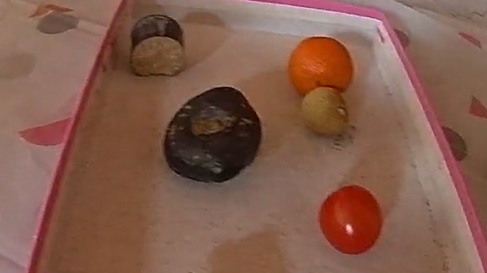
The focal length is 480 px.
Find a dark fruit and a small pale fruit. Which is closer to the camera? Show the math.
Dark fruit: at (213, 134), depth: about 22.0 cm
Small pale fruit: at (325, 108), depth: about 25.5 cm
Comparison: 22.0 < 25.5
Answer: dark fruit
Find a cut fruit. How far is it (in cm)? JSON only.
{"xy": [156, 46], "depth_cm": 27.1}
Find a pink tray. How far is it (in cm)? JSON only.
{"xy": [422, 157], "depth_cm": 25.9}
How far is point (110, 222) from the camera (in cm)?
20.9
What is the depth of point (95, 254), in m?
0.196
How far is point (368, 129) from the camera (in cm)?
28.1
